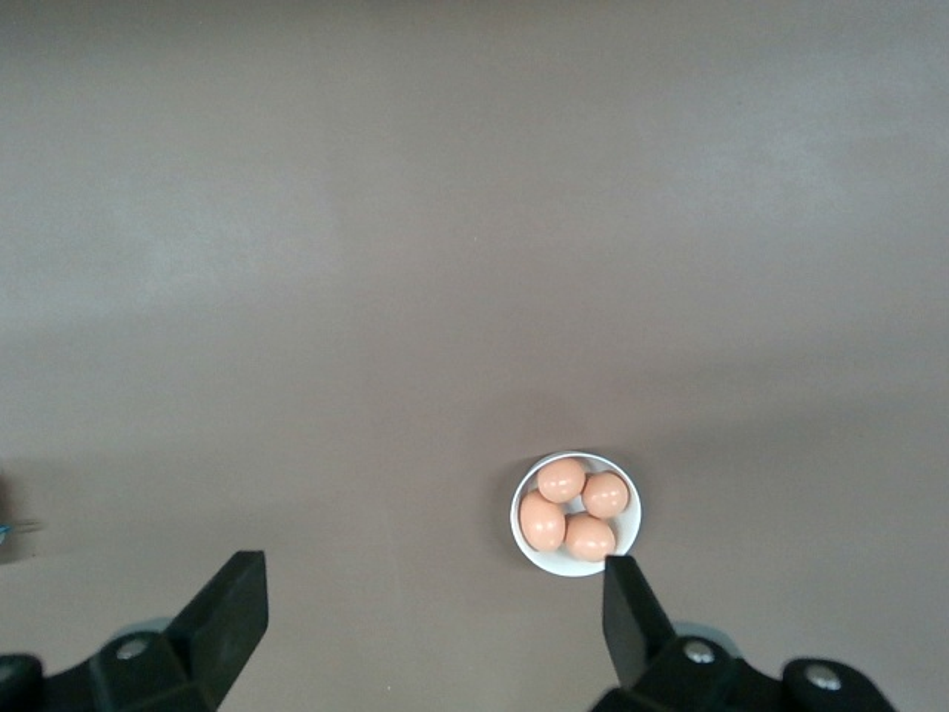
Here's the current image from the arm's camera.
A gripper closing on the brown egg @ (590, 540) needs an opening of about 42 mm.
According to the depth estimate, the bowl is 529 mm from the camera.
